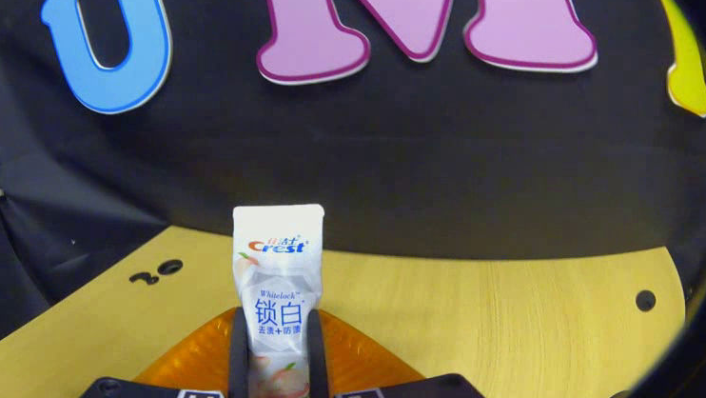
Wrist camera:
| the toothpaste at (277, 293) z distance from camera | 124 mm. |
| depth reading for the surface at (47, 13) | 221 mm. |
| nearer of the surface at (486, 15) and the surface at (64, 51) | The surface at (486, 15). |
| depth order the surface at (345, 333) vs the surface at (276, 179) - farther | The surface at (276, 179). |
